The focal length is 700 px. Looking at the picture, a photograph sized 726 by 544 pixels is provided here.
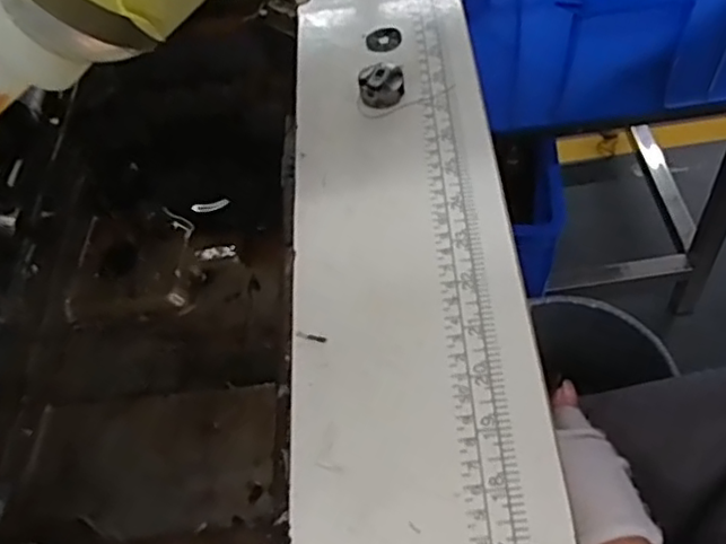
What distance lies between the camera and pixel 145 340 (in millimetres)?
442

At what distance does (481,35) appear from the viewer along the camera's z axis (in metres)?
0.644

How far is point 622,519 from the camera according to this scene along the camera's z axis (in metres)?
0.296

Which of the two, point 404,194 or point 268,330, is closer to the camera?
point 404,194

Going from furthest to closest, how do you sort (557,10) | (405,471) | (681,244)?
(681,244), (557,10), (405,471)

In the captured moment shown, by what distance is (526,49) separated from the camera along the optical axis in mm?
660

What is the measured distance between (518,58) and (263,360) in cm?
41.9

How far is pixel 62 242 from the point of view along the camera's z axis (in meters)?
0.470

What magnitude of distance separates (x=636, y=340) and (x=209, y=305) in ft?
1.842

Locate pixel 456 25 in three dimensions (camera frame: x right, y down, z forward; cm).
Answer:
(6.1, -16.0, 44.8)

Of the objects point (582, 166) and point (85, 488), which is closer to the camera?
point (85, 488)

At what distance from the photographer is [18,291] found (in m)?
0.442

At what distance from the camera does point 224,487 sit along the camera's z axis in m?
0.374

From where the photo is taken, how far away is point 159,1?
0.658 feet

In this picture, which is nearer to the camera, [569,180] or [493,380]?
[493,380]

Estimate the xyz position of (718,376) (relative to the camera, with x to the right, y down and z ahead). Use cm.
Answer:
(25.6, 7.5, 48.6)

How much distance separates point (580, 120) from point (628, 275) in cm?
37.0

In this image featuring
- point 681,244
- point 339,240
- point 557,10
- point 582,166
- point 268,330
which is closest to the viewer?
point 339,240

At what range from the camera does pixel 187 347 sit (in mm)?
437

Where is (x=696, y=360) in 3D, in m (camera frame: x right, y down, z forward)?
(0.511, 0.136, 1.040)

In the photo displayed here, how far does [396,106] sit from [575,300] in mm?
519

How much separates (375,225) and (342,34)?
0.527 feet

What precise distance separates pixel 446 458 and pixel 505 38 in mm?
481
